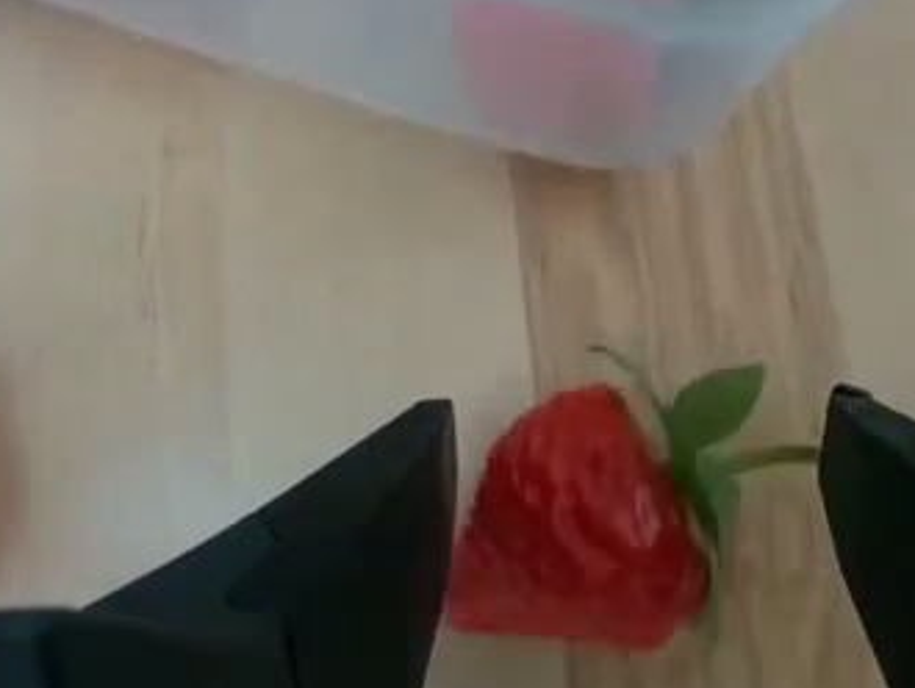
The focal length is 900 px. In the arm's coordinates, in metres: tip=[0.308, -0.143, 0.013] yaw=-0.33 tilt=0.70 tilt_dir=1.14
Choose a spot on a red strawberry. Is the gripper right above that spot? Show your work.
Red strawberry: pixel (583, 556)
Spot straight below the gripper: (627, 441)
Offset right in the picture ≈ -0.006 m
Offset up in the picture ≈ -0.014 m
Picture right, in the arm's axes = (cos(yaw), sin(yaw)) = (cos(-0.33), sin(-0.33)) = (0.946, -0.324)
Picture up, in the arm's axes = (-sin(yaw), cos(yaw)) = (0.324, 0.946)
Move = offset right × picture right + offset up × picture up = -0.006 × (0.946, -0.324) + (-0.014) × (0.324, 0.946) = (-0.010, -0.011) m
Goal = tip + move = (0.308, -0.143) + (-0.010, -0.011) = (0.298, -0.154) m
Distance to move = √((-0.010)² + (-0.011)²) = 0.015 m
Lined up (within 0.02 m)? 0.015 < 0.02, so yes
